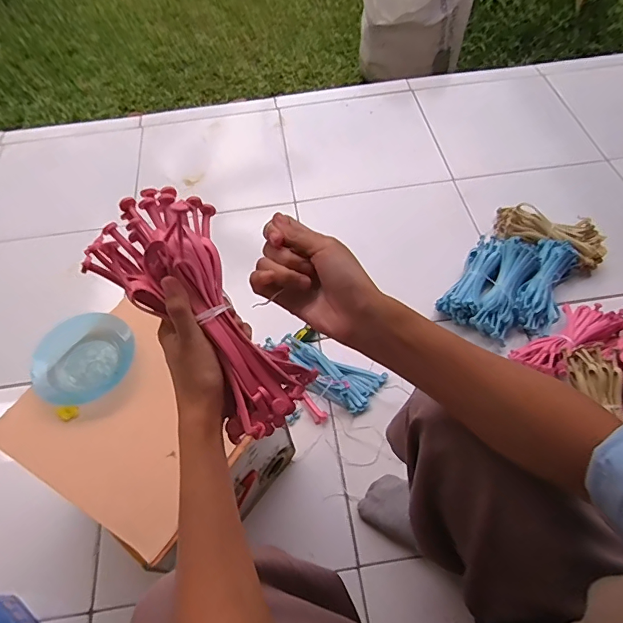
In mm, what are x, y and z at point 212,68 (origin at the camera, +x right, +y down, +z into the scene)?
(-398, -972, 1823)

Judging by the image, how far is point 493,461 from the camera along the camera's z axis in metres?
0.337

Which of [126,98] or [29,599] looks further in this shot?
[126,98]

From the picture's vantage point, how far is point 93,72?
1.817m

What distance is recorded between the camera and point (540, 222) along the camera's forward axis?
90.6cm

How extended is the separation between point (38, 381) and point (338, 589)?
42.4cm

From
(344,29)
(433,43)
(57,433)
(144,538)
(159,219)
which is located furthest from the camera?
(344,29)

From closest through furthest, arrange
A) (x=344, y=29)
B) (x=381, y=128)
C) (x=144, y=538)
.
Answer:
(x=144, y=538)
(x=381, y=128)
(x=344, y=29)

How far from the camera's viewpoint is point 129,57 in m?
1.868

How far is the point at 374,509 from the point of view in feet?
2.151

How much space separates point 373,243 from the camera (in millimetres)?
1013

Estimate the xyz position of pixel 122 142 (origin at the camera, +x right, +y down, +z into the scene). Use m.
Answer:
(-0.505, -0.449, 1.206)

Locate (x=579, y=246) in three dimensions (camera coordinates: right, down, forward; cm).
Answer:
(52.8, -12.5, 87.3)

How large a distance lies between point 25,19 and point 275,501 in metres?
2.398

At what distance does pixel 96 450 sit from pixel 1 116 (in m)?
1.732

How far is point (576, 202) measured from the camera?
117.7cm

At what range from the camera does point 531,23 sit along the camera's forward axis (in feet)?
5.740

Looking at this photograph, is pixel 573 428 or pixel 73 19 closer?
pixel 573 428

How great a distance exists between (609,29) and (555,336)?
170.5 centimetres

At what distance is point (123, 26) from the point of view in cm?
200.2

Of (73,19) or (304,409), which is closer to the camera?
(304,409)

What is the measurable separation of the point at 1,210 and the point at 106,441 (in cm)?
86.9

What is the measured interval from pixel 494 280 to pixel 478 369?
1.987 feet
